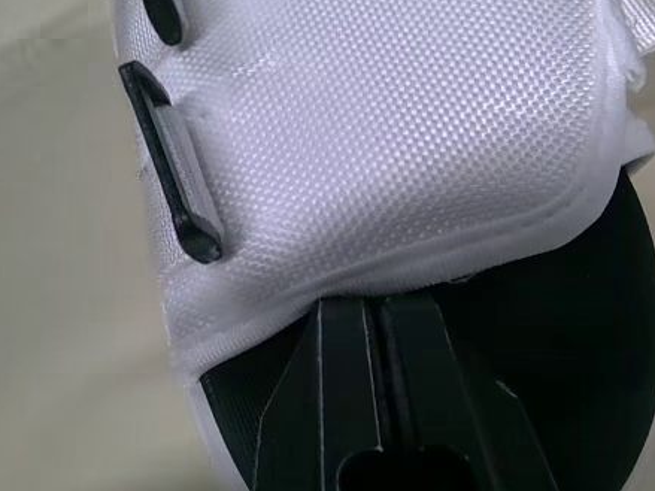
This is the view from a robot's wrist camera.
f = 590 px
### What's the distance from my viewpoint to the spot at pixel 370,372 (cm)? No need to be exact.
7 cm

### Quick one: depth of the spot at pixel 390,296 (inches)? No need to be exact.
3 in

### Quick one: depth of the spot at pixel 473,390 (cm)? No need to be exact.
7 cm

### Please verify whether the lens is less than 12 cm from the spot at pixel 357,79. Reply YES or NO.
YES

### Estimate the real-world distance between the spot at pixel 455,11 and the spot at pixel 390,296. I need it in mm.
49 mm

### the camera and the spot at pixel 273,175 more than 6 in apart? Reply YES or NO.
NO

